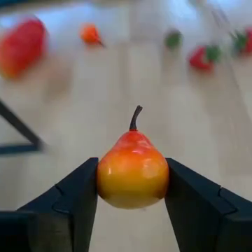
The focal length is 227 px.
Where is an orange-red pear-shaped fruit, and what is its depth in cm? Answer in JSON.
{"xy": [133, 171], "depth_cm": 8.4}
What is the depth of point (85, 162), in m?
0.10
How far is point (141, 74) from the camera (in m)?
0.34
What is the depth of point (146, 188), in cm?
8.4
